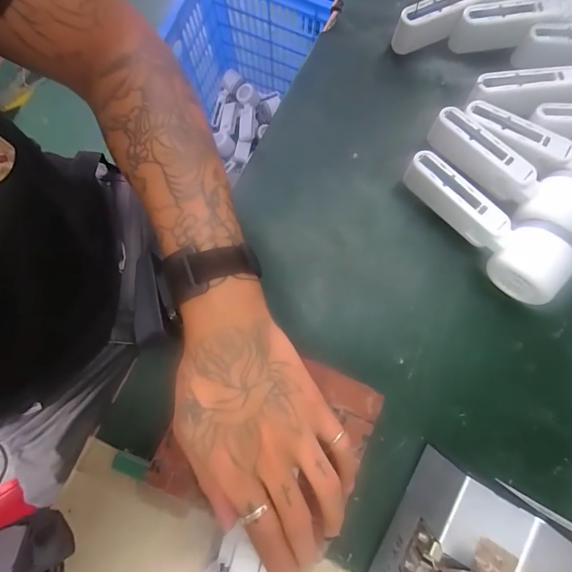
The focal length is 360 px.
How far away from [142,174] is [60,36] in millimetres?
98

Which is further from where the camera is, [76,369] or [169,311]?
[76,369]

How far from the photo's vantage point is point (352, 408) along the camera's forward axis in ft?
0.946

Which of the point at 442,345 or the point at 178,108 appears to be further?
the point at 442,345

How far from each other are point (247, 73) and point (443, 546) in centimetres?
109.4

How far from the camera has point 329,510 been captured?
0.823 feet

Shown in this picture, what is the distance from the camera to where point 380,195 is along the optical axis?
350 millimetres

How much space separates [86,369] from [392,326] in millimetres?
367

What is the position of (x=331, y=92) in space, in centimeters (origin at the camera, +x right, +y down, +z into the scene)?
(4.6, -19.3, 34.8)

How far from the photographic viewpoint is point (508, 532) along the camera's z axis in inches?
9.35

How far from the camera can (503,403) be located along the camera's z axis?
328 mm

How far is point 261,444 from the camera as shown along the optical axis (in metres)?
0.240

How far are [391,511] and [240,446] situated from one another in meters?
0.164

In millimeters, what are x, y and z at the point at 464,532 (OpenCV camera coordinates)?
(118, 160, 243)

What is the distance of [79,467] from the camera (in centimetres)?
32.3

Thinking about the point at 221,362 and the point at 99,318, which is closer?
the point at 221,362

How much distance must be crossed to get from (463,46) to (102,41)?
0.333 m

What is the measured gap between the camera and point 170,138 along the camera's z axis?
10.47 inches

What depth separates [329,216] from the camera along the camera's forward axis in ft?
1.155

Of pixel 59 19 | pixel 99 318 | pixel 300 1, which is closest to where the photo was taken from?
pixel 59 19

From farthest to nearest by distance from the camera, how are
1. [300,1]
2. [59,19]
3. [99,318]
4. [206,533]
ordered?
[300,1]
[99,318]
[206,533]
[59,19]

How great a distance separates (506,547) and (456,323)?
0.543 ft

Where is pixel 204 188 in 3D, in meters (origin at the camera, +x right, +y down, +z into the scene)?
(-0.059, -0.072, 0.265)
